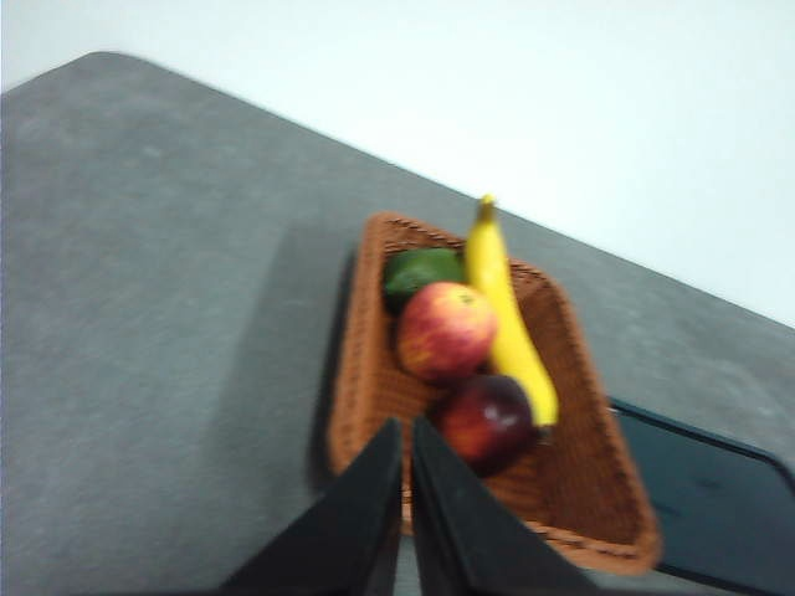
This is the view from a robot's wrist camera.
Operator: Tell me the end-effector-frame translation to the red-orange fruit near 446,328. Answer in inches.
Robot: right 1.0 in, then down 3.2 in, then forward 9.6 in
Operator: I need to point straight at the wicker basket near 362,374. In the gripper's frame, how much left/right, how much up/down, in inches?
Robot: left 1.0 in, then down 3.1 in
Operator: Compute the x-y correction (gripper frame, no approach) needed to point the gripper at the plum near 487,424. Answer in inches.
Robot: right 1.8 in, then down 4.5 in
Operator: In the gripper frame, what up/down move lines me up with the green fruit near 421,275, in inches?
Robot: down 2.6 in
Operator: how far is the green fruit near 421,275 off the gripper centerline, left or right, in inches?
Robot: right 0.4 in
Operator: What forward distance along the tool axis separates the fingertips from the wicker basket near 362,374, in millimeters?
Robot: 176 mm
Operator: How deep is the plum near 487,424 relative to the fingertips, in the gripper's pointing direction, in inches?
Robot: 7.1 in
